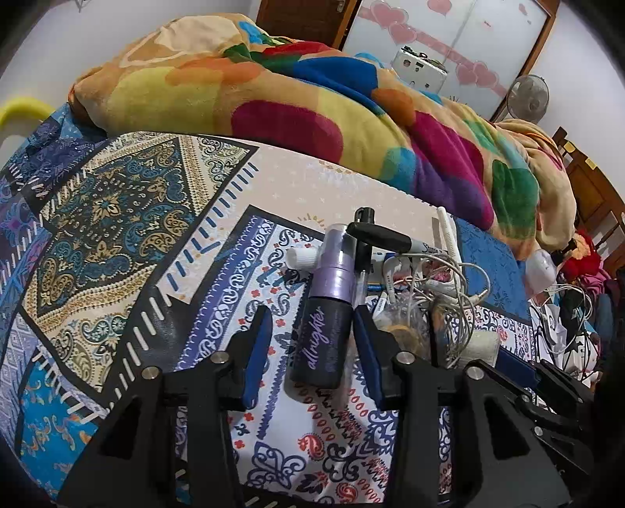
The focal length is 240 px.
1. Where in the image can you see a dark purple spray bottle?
(326,332)
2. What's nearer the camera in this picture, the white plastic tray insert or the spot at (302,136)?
White plastic tray insert not found.
